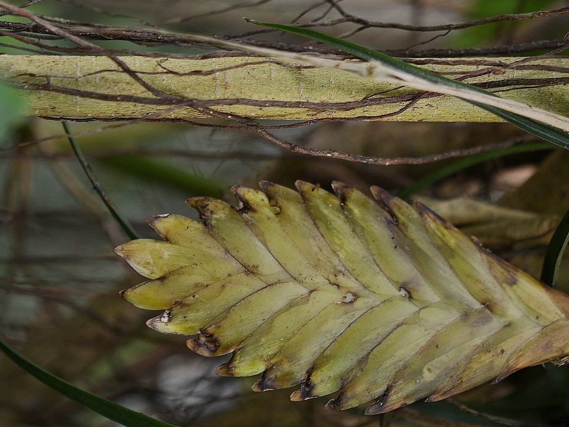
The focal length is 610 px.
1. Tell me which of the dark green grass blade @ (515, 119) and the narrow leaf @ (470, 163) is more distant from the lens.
the narrow leaf
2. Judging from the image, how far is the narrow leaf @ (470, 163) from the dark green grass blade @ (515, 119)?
0.066 m
